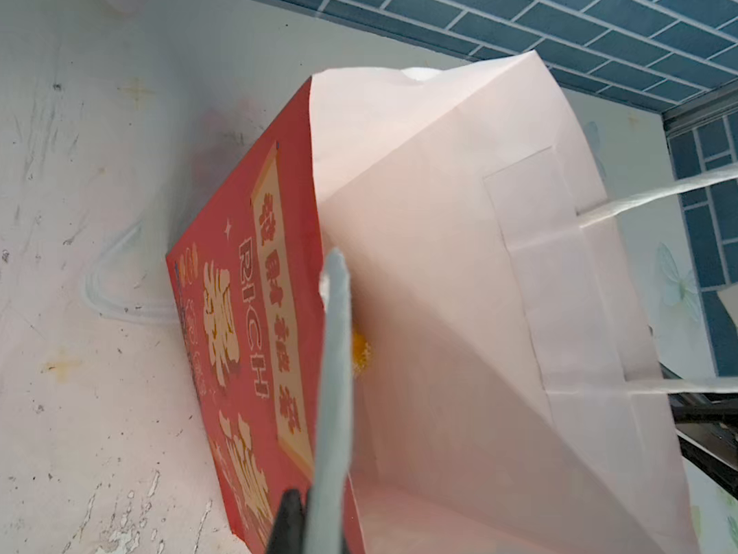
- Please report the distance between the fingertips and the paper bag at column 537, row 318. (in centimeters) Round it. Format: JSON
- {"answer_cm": 17}
